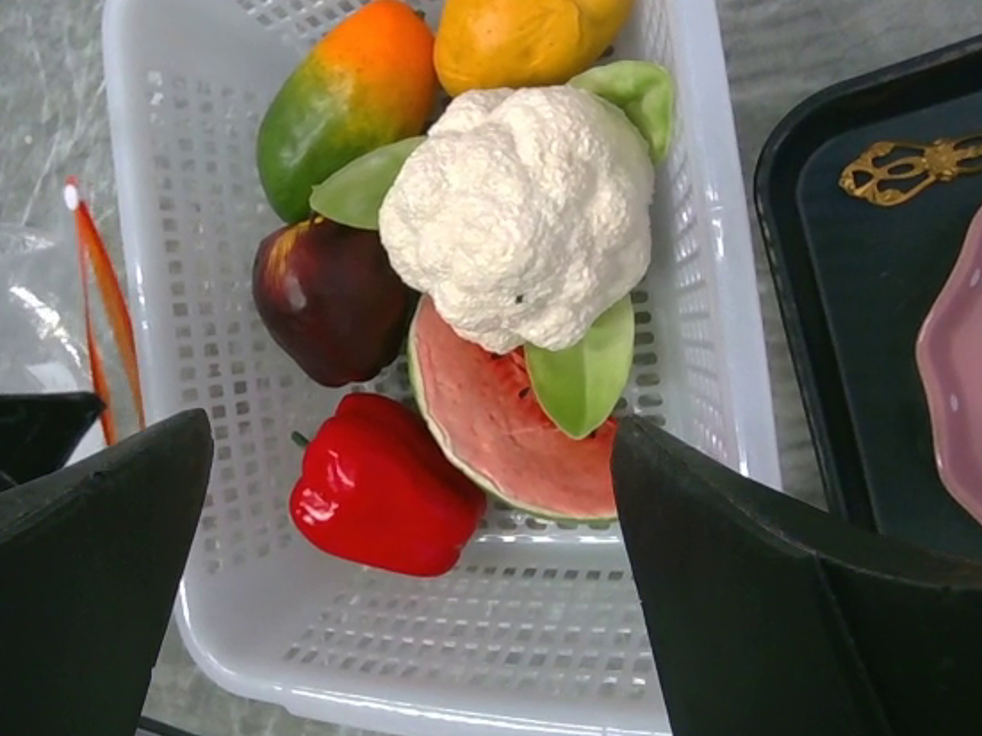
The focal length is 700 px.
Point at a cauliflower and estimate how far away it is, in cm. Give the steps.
Position in the image: (514, 220)
Edge pixels: (435, 302), (622, 114)
Span in pixels = √((622 − 435)² + (302 − 114)²) = 265 px
Real span ≈ 10.3 cm
Depth = focal length × real span ÷ span in pixels = 700 × 10.3 ÷ 265 = 27.2 cm
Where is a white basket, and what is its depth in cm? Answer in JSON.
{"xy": [517, 653], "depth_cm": 28.7}
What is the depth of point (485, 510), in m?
0.334
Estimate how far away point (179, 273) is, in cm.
33.9
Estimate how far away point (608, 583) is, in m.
0.313
